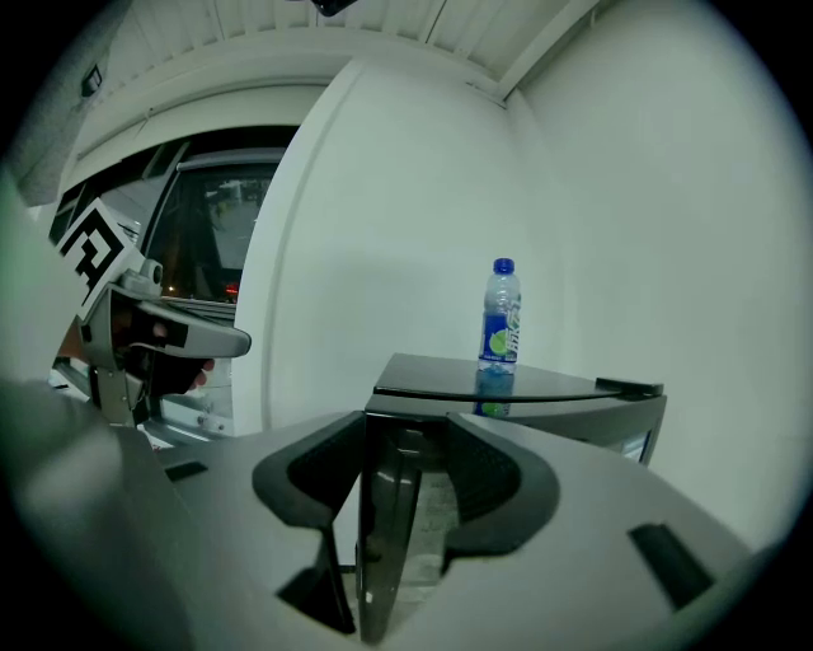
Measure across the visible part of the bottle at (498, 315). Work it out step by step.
Real size ≈ 5.9 cm
Edges: (484, 314), (518, 317)
Size in pixels = √((518 − 484)² + (317 − 314)²) = 34 px
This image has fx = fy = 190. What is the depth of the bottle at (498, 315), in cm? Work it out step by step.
Depth = focal length × real size ÷ size in pixels = 190 × 5.9 ÷ 34 = 33.0 cm
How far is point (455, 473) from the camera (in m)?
0.10
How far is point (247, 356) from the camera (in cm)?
41.4
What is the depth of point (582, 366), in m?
0.52
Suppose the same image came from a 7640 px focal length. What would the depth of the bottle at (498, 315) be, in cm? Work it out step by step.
Depth = focal length × real size ÷ size in pixels = 7640 × 5.9 ÷ 34 = 1325.8 cm
